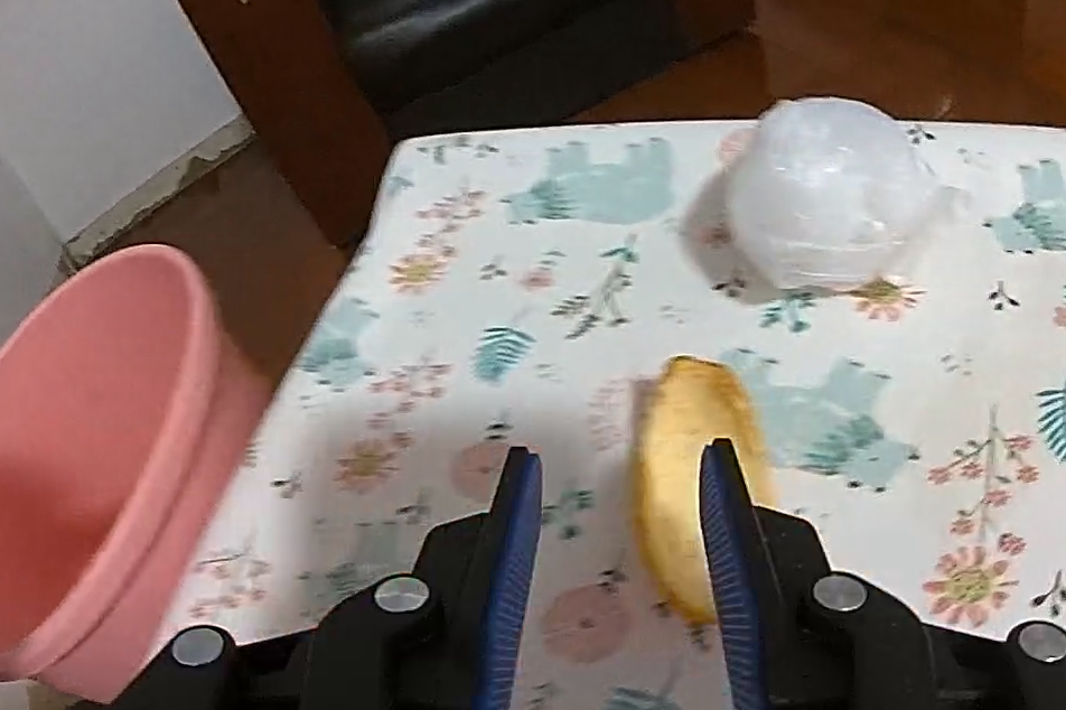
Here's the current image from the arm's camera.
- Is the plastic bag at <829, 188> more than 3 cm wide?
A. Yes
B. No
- A. Yes
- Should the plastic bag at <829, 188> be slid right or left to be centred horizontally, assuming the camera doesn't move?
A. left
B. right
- A. left
